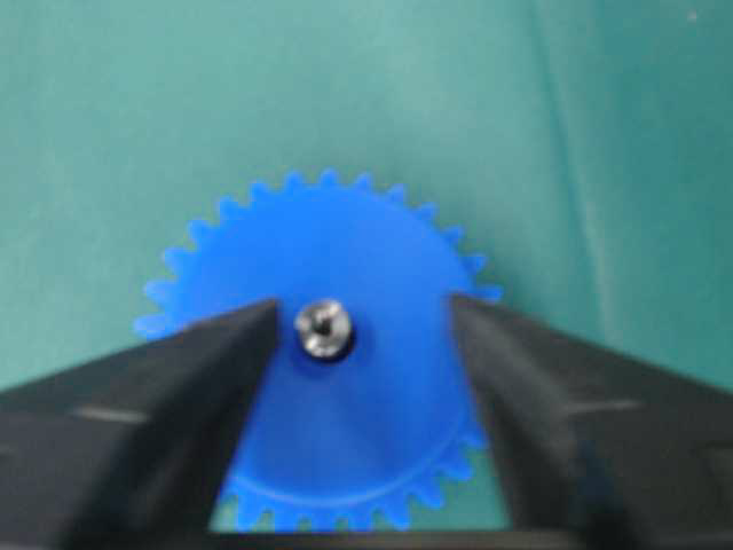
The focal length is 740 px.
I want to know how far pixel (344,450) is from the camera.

15.4 centimeters

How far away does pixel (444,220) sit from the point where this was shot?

19.7 centimeters

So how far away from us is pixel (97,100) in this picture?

19.9 centimeters

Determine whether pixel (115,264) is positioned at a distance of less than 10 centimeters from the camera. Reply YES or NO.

NO

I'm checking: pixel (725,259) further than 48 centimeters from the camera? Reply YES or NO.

NO

